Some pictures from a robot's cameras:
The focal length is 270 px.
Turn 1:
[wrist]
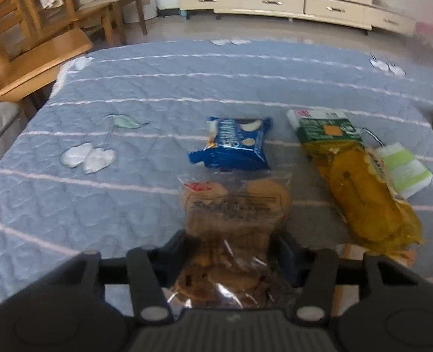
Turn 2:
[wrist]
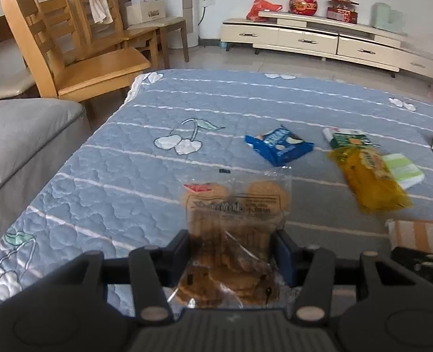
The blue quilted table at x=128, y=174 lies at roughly 0.29m from the camera.
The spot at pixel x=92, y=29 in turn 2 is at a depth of 1.48m.
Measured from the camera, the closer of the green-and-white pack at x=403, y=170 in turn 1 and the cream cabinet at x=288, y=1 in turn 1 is the green-and-white pack.
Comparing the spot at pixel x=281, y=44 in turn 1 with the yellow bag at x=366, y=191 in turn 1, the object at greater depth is the spot at pixel x=281, y=44 in turn 1.
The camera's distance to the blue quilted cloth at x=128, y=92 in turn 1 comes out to 0.30m.
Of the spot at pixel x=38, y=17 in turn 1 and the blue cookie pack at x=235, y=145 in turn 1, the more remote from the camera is the spot at pixel x=38, y=17 in turn 1.
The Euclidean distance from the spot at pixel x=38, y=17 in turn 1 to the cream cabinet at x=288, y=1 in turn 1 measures 1.88m.
